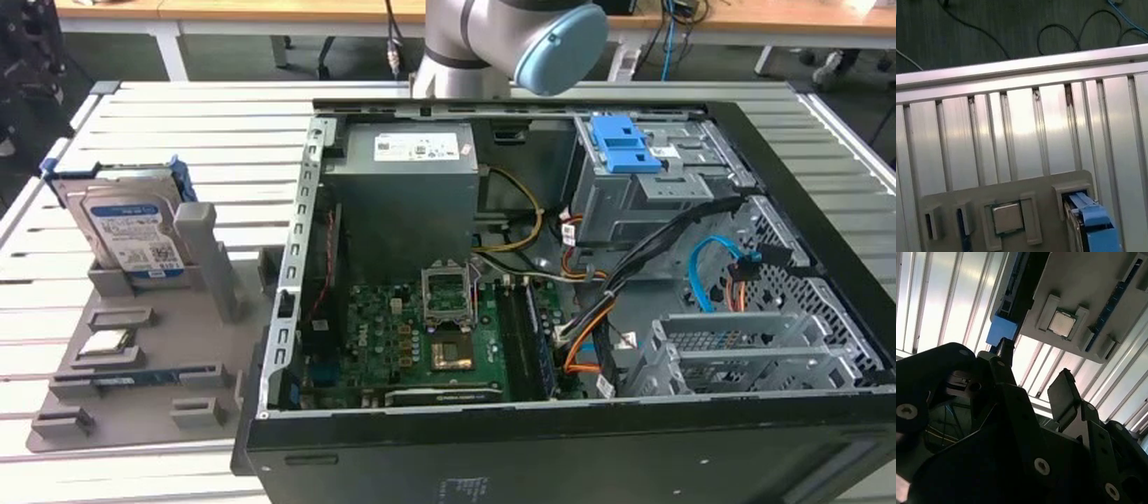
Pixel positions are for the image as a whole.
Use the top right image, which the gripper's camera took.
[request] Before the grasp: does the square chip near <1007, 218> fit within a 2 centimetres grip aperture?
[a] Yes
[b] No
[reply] b
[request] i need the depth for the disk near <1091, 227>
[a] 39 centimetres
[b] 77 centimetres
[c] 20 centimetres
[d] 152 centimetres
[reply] c
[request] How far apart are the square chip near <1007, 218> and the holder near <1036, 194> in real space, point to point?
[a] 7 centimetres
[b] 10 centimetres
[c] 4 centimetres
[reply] c
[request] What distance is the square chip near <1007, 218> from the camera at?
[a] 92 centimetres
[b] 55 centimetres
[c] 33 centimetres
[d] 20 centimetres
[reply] c
